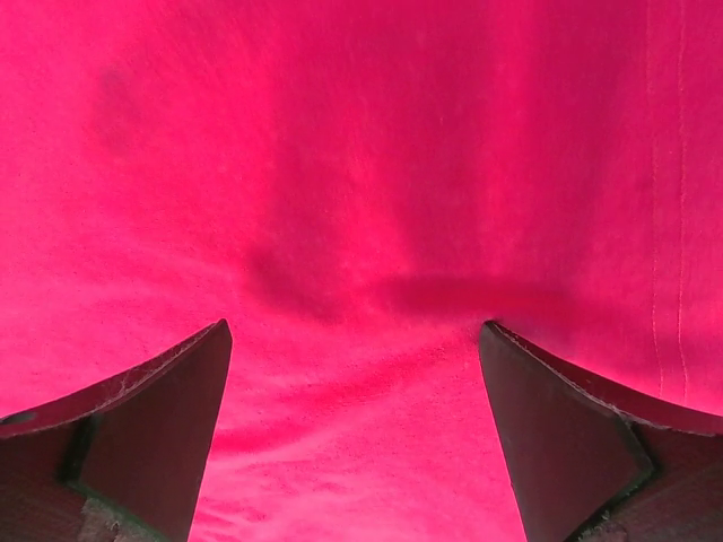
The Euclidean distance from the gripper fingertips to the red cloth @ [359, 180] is 2 inches.
